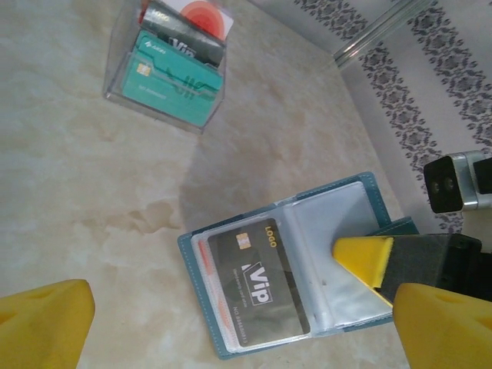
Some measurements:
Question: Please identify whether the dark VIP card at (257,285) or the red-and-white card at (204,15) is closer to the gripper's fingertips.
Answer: The dark VIP card

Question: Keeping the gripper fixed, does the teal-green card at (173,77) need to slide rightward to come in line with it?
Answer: Yes

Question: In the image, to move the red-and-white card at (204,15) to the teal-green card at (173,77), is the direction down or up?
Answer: Down

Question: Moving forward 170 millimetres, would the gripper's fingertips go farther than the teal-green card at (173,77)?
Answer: No

